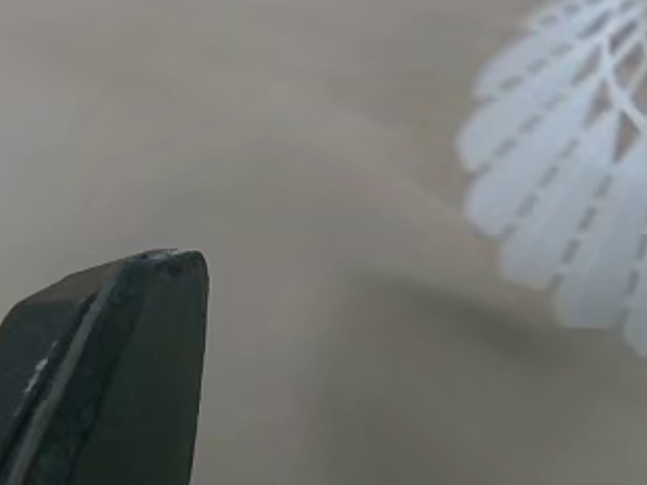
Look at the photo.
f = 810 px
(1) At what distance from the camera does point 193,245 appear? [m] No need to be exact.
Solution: The camera is 0.13 meters from point 193,245.
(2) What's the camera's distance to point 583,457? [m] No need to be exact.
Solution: I'd estimate 0.10 meters.
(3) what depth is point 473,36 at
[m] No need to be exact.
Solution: Roughly 0.15 meters.
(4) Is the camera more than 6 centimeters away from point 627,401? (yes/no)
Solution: Yes
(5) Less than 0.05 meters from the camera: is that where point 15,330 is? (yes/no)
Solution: No
